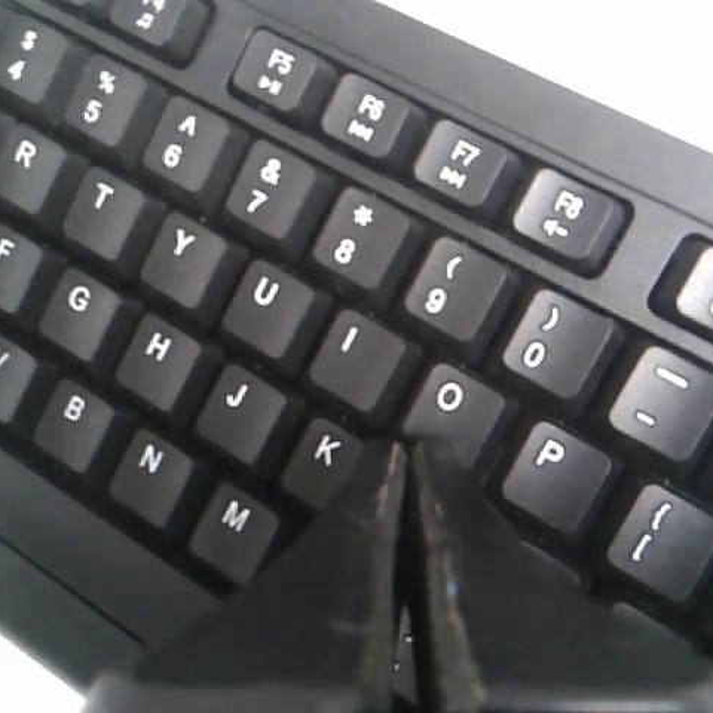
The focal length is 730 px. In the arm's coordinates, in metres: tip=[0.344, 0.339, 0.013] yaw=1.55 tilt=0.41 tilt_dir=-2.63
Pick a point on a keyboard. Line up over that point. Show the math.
Keyboard: at (229, 256)
Going straight down, the gripper lands at: (414, 523)
Gap right in the picture: about -0.035 m
Gap up in the picture: about 0.046 m
Picture right, in the arm's axes = (cos(yaw), sin(yaw)) = (cos(1.55), sin(1.55)) = (0.021, 1.000)
Picture up, in the arm's axes = (-sin(yaw), cos(yaw)) = (-1.000, 0.021)
Move = gap right * picture right + gap up * picture up = -0.035 * (0.021, 1.000) + 0.046 * (-1.000, 0.021) = (-0.047, -0.034) m
New position = tip + move = (0.344, 0.339) + (-0.047, -0.034) = (0.297, 0.305) m
Length of the move = sqrt((-0.047)^2 + (-0.034)^2) = 0.058 m
Lined up to begin with (within 0.02 m)? 0.058 >= 0.02, so no
